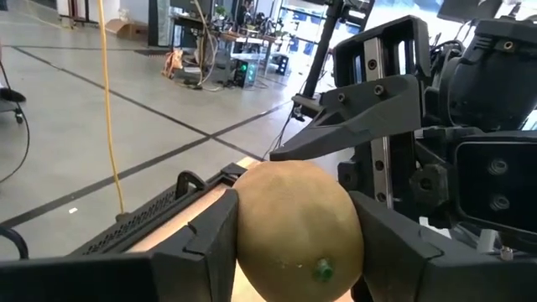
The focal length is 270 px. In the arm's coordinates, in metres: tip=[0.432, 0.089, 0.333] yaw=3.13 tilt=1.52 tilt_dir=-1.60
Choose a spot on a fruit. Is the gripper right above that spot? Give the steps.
Fruit: pixel (299, 231)
Where the gripper would land: (295, 201)
Error right in the image ≈ -0.003 m
Error up in the image ≈ -0.026 m
Image right, in the arm's axes = (cos(yaw), sin(yaw)) = (cos(3.13), sin(3.13)) = (-1.000, 0.012)
Image up, in the arm's axes = (-sin(yaw), cos(yaw)) = (-0.012, -1.000)
Move = error right × image right + error up × image up = -0.003 × (-1.000, 0.012) + (-0.026) × (-0.012, -1.000) = (0.003, 0.026) m
Goal = tip + move = (0.432, 0.089) + (0.003, 0.026) = (0.435, 0.115) m
Distance to move = √(0.003² + 0.026²) = 0.026 m
Lined up (within 0.02 m)? 0.026 ≥ 0.02, so no
